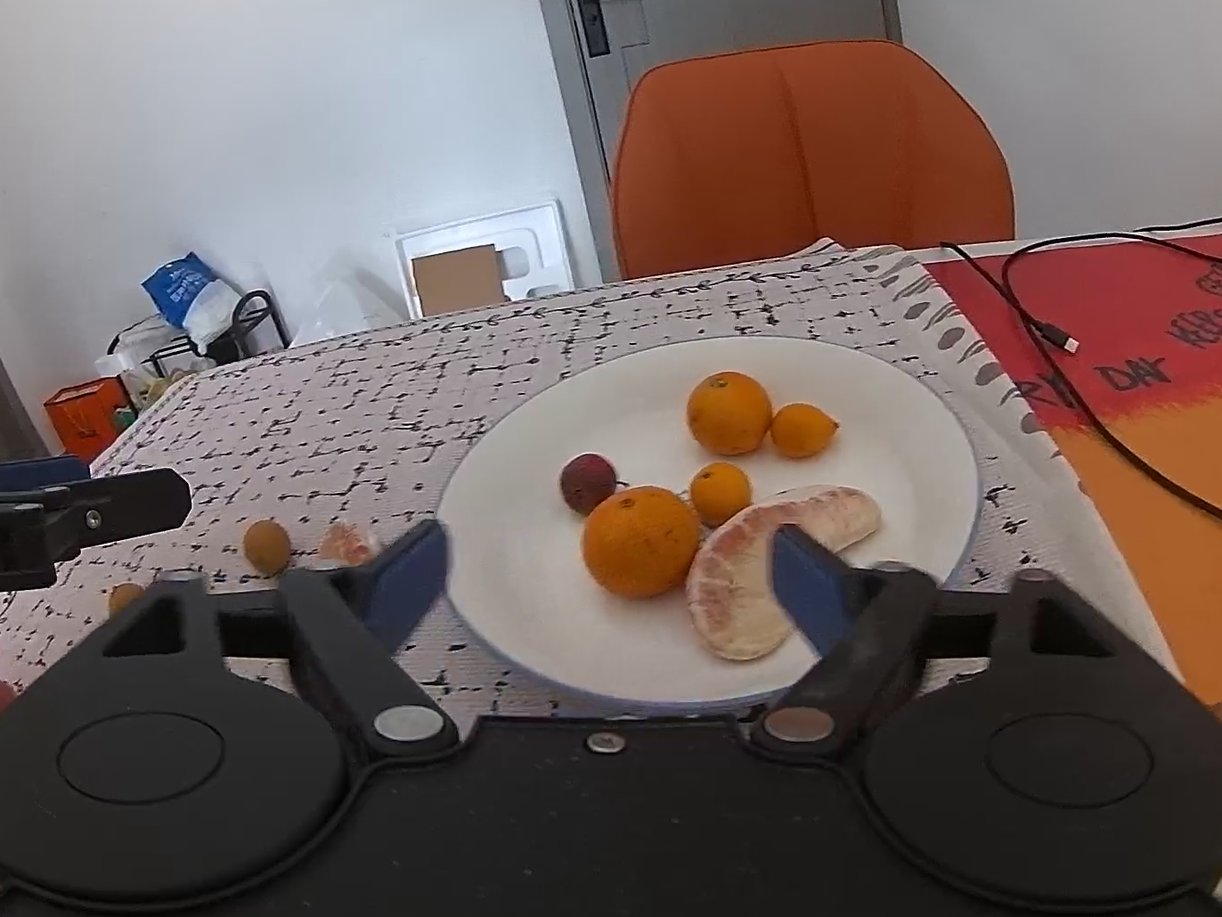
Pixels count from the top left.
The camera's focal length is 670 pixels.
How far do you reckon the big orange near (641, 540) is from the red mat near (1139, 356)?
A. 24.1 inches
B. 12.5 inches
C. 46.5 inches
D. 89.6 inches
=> B
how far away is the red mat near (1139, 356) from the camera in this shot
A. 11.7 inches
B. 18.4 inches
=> A
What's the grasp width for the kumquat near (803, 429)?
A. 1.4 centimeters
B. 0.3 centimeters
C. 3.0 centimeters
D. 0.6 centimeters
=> C
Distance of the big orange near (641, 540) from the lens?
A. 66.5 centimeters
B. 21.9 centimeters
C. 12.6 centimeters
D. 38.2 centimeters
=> B
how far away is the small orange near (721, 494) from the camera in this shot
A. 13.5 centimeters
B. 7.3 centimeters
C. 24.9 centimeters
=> C
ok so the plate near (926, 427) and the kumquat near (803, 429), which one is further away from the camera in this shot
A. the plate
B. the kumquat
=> B
